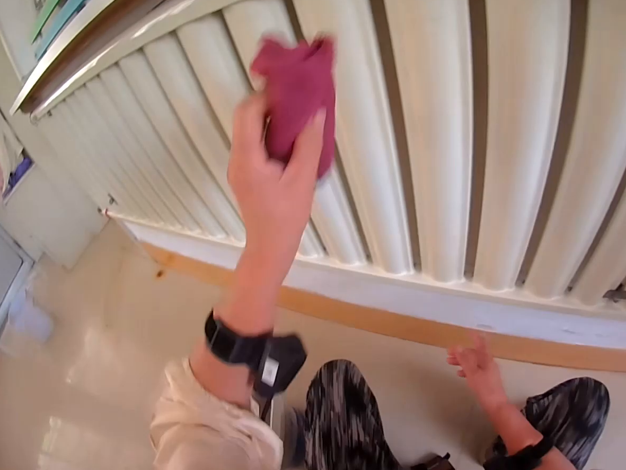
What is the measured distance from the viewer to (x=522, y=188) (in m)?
0.299

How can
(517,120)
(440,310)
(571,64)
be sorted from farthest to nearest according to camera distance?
(440,310) > (517,120) > (571,64)

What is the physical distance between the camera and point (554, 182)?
276mm

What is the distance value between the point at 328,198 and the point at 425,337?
53.4 centimetres

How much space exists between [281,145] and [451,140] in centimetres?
18.4

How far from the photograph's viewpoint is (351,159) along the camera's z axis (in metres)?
0.388

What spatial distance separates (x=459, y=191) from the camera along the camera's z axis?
13.79 inches

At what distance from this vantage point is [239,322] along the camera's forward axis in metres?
0.273

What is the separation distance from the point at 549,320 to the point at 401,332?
392 mm

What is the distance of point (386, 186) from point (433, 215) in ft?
0.238

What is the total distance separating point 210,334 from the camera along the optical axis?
27.9cm

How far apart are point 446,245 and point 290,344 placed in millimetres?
283

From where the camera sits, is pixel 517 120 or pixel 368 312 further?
pixel 368 312

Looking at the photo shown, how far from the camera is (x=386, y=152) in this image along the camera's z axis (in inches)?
13.93

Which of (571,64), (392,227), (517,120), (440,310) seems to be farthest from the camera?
(440,310)

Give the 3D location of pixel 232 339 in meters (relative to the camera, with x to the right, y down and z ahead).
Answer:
(-0.074, 0.092, 0.274)

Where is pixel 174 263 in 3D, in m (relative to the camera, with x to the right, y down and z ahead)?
(-0.701, 0.139, 1.535)

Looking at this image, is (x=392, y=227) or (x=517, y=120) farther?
(x=392, y=227)

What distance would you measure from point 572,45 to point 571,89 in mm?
44

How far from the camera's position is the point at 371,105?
0.313m

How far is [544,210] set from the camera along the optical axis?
311 millimetres

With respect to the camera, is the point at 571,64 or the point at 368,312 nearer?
the point at 571,64

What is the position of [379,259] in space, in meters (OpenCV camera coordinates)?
(0.111, 0.042, 0.543)
